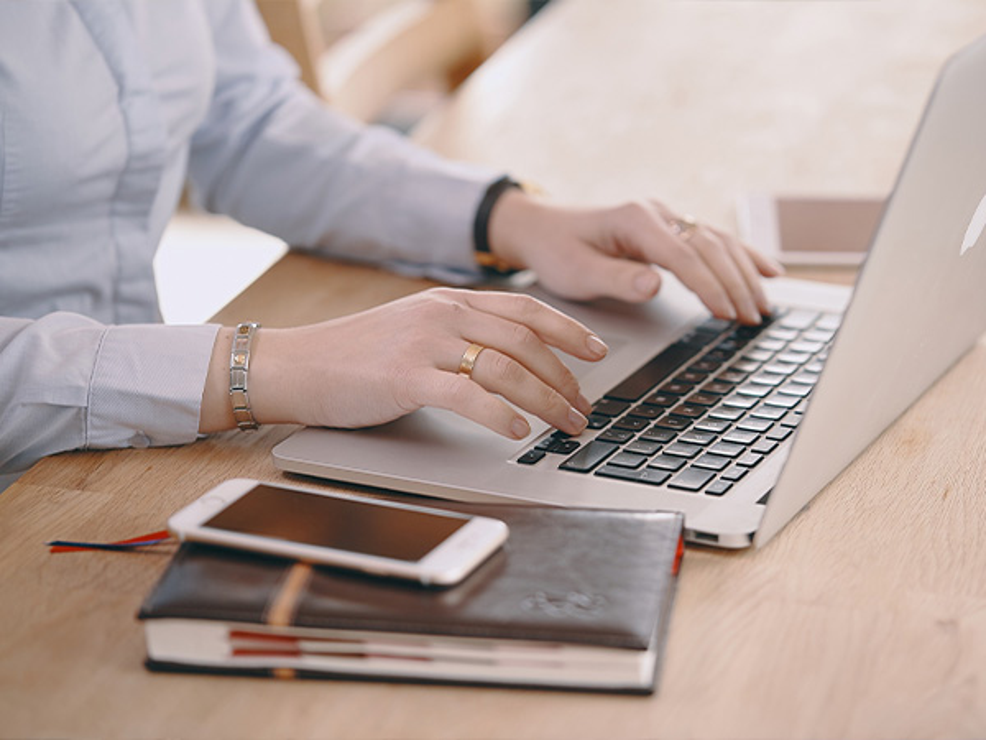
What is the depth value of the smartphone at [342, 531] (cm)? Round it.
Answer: 76 centimeters
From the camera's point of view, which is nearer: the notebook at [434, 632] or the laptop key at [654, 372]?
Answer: The notebook
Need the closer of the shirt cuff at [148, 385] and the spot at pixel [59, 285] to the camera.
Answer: The shirt cuff at [148, 385]
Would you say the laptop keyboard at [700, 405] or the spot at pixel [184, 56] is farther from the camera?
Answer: The spot at pixel [184, 56]
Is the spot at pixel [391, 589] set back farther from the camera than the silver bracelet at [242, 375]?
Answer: No
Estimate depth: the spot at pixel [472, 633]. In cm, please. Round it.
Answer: 72 centimeters
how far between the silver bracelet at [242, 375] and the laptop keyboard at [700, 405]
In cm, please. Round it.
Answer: 22 centimeters
